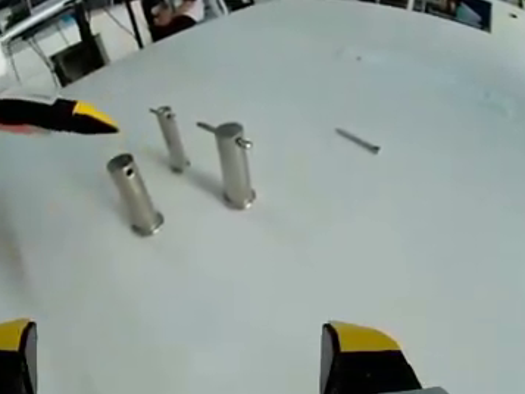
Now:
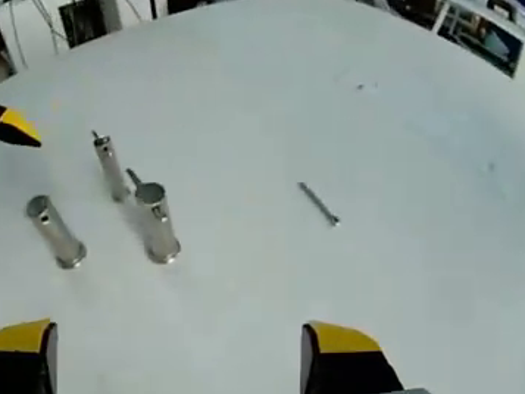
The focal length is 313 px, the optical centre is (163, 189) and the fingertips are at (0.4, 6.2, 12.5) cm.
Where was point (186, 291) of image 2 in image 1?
[270, 228]
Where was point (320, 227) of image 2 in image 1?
[364, 158]
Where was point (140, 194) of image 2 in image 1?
[218, 132]
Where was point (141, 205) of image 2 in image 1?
[220, 144]
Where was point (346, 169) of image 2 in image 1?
[369, 114]
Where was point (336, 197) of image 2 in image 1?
[369, 132]
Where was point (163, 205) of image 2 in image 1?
[243, 136]
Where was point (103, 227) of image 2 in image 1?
[173, 190]
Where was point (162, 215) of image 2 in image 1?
[245, 143]
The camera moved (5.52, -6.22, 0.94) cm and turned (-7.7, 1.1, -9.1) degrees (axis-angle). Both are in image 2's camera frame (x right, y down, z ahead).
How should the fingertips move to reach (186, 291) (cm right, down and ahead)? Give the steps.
Same point in image 1: (270, 228)
Lens distortion: small
Without the rotation = (270, 228) rotated by (7.7, -1.1, 9.1) degrees = (258, 201)
Disparity in y = 201 - 291 = -90 px
Pixels from centre = 201 - 189 = 12 px
Depth = (focal length × move down - pixels from centre × move ahead) / disparity = (313 × (-6.22) - 12 × 0.94) / (-90) = (-1946.86 - 11.28) / (-90) = -1958.14 / (-90) = 21.8 cm
Right of the camera ≈ 1.6 cm
Down from the camera ≈ 7.4 cm
From the fingertips = (right, down, depth) - fingertips = (1.6, 7.4, 21.8) - (0.4, 6.2, 12.5) = (1.2, 1.2, 9.3) cm
If I closed now, would that point be between the fingertips? no
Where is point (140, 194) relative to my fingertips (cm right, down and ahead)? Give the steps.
Same point in image 1: (218, 132)
Lens distortion: small
Without the rotation = (218, 132) rotated by (7.7, -1.1, 9.1) degrees = (225, 97)
Disparity in y = 97 - 194 = -97 px
Pixels from centre = 97 - 189 = -92 px
Depth = (focal length × move down - pixels from centre × move ahead) / disparity = (313 × (-6.22) - (-92) × 0.94) / (-97) = (-1946.86 - (-86.48)) / (-97) = -1860.38 / (-97) = 19.2 cm
Right of the camera = (x - centre x) × depth / focal length = (140 - 163) × 19.2 / 313 = -1.4 cm
Down from the camera = (y - centre y) × depth / focal length = (194 - 189) × 19.2 / 313 = 0.3 cm
From the fingertips = (right, down, depth) - fingertips = (-1.4, 0.3, 19.2) - (0.4, 6.2, 12.5) = (-1.8, -5.9, 6.7) cm
If I closed now, would that point be between the fingertips? no
